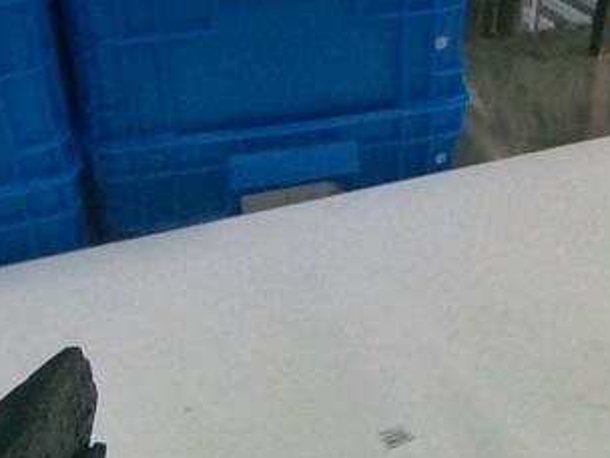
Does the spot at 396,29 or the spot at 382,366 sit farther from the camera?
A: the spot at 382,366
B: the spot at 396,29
B
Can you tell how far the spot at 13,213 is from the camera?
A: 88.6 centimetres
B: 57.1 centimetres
B
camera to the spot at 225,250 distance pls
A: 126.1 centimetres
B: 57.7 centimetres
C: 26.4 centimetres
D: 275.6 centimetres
B
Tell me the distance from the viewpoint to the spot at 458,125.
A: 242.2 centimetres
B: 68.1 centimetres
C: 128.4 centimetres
B
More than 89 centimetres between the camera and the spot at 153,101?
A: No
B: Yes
A
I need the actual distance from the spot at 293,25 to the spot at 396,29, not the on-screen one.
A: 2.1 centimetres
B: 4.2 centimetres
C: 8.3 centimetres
C
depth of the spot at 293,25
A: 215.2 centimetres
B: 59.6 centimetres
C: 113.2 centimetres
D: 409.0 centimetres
B
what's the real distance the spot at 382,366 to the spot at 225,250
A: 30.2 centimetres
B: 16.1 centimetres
B
